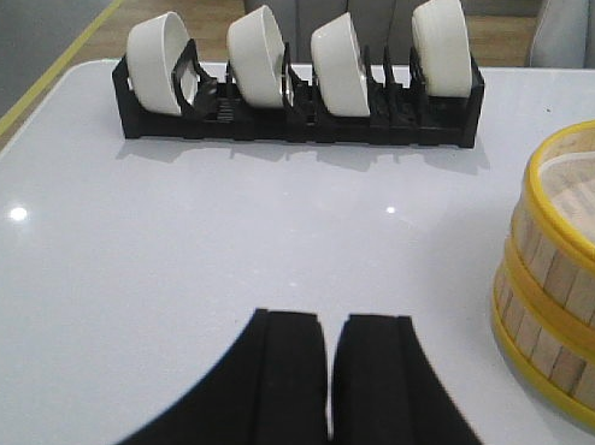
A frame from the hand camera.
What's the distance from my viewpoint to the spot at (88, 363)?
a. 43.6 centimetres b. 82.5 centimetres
a.
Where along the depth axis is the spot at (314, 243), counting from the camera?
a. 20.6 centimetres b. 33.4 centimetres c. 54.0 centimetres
c.
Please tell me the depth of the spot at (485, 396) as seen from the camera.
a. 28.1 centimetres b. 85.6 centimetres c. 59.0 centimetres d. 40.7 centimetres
d.
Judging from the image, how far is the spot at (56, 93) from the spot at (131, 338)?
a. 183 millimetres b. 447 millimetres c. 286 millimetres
b.
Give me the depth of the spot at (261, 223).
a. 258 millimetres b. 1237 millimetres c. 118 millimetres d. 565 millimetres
d.
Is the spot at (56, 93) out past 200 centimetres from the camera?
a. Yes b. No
b.
